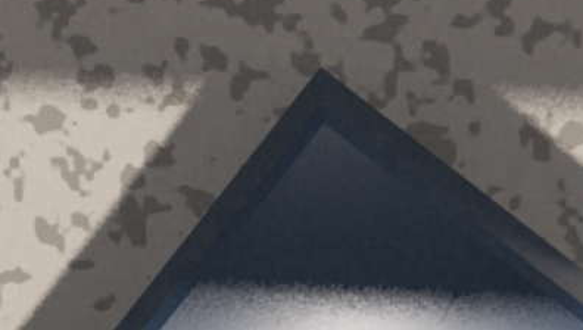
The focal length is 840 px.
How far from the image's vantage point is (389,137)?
3.51 inches

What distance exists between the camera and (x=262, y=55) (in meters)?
0.106

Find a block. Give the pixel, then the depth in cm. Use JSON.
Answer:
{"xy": [365, 316], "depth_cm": 8.0}

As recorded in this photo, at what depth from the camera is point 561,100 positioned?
0.349 ft

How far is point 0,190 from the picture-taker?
0.111 meters
